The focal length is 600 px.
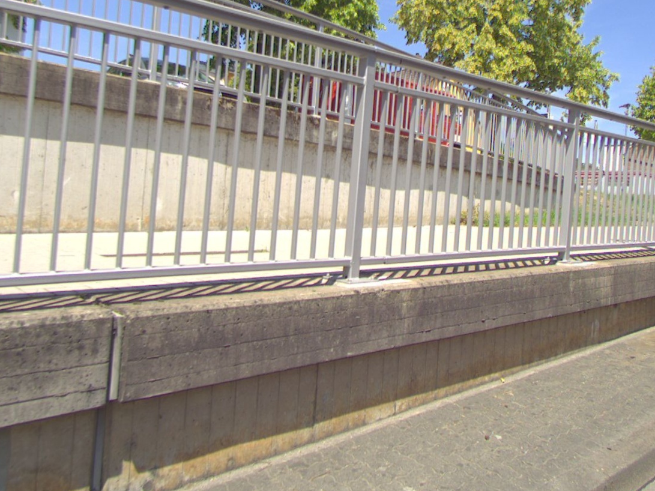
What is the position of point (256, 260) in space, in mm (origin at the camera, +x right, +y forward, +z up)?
(-503, 4189, -98)

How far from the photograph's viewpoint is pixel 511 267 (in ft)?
14.1

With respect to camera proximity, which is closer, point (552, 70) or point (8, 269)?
point (8, 269)

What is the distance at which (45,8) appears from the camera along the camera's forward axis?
7.12ft

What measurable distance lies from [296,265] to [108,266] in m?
1.23

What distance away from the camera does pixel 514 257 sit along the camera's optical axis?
5.09 meters

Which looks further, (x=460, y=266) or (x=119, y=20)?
(x=460, y=266)

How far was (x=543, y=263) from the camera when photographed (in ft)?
15.4

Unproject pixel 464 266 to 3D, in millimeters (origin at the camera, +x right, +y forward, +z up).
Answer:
(986, 4326, -138)

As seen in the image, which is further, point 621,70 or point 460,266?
point 621,70

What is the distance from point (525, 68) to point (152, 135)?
13.1 m

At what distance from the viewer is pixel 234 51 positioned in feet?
8.96

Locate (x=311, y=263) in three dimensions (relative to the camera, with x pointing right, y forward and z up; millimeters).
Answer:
(-116, 4200, -117)

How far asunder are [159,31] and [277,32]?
0.64 metres

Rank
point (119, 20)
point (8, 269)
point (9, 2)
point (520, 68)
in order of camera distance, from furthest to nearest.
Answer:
point (520, 68) > point (8, 269) > point (119, 20) > point (9, 2)

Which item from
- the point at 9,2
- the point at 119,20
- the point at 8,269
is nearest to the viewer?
the point at 9,2

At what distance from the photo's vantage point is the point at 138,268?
356 cm

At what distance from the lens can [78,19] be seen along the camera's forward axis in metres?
2.26

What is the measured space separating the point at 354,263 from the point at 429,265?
0.54 m

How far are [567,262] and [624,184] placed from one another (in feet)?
4.27

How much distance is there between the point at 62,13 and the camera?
2.22 m

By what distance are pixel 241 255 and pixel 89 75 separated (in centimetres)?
249

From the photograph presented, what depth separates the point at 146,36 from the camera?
244 cm
